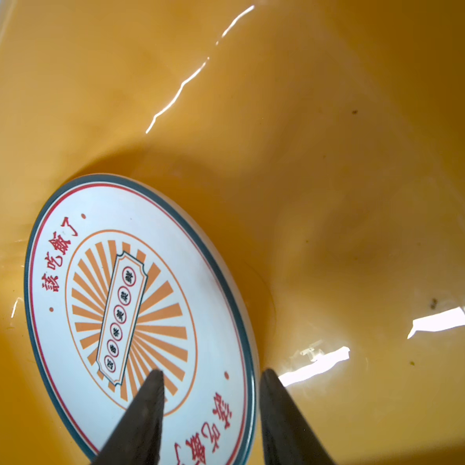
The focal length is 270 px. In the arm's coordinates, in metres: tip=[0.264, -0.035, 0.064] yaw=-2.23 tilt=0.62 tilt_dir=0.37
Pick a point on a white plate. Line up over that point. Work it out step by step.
White plate: at (133, 303)
Where the gripper would land: (236, 350)
Offset right in the image ≈ -0.071 m
Offset up in the image ≈ 0.000 m
Image right, in the arm's axes = (cos(yaw), sin(yaw)) = (cos(-2.23), sin(-2.23)) = (-0.612, -0.790)
Image up, in the arm's axes = (-sin(yaw), cos(yaw)) = (0.790, -0.612)
Move = offset right · image right + offset up · image up = -0.071 · (-0.612, -0.790) + 0.000 · (0.790, -0.612) = (0.043, 0.056) m
Target = tip + move = (0.264, -0.035) + (0.043, 0.056) = (0.307, 0.021) m
Length of the move = √(0.043² + 0.056²) = 0.071 m
Lined up already (within 0.02 m)? 0.071 ≥ 0.02, so no
